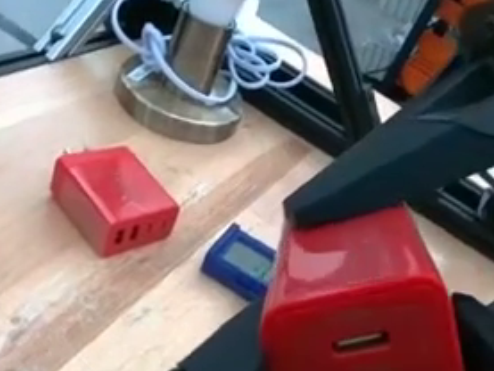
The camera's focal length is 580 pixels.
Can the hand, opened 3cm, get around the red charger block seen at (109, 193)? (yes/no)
No

